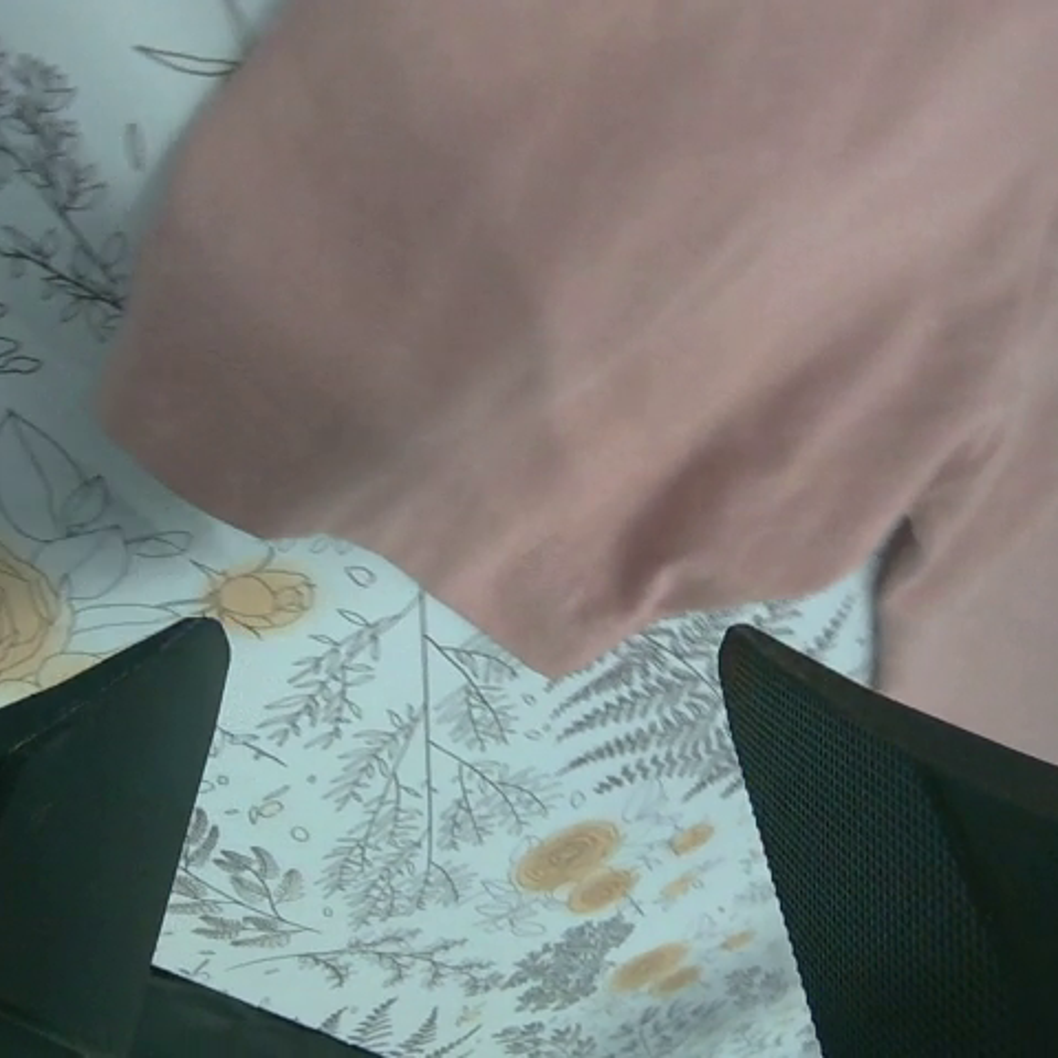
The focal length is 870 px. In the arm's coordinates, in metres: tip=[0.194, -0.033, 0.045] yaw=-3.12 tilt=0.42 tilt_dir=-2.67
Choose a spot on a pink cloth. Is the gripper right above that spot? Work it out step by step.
Pink cloth: pixel (605, 309)
Where the gripper would land: (401, 523)
Offset right in the picture: about 0.040 m
Offset up in the picture: about 0.040 m
Picture right, in the arm's axes = (cos(yaw), sin(yaw)) = (cos(-3.12), sin(-3.12)) = (-1.000, -0.022)
Picture up, in the arm's axes = (-sin(yaw), cos(yaw)) = (0.022, -1.000)
Move = offset right * picture right + offset up * picture up = 0.040 * (-1.000, -0.022) + 0.040 * (0.022, -1.000) = (-0.039, -0.041) m
New position = tip + move = (0.194, -0.033) + (-0.039, -0.041) = (0.155, -0.074) m
Distance to move = sqrt((-0.039)^2 + (-0.041)^2) = 0.057 m
Lined up (within 0.02 m)? 0.057 >= 0.02, so no
